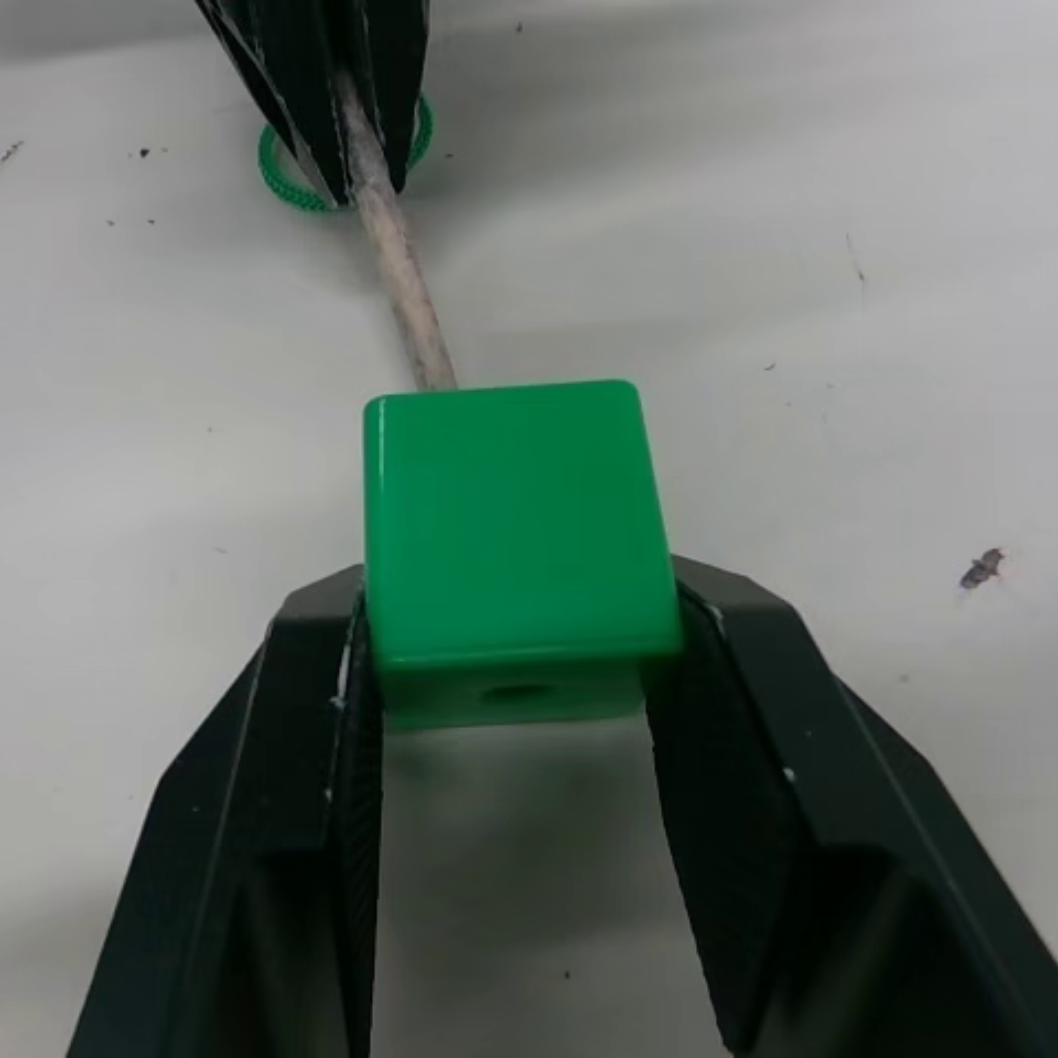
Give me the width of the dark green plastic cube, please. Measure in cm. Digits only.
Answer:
2.8
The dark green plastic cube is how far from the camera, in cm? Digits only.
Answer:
7.9
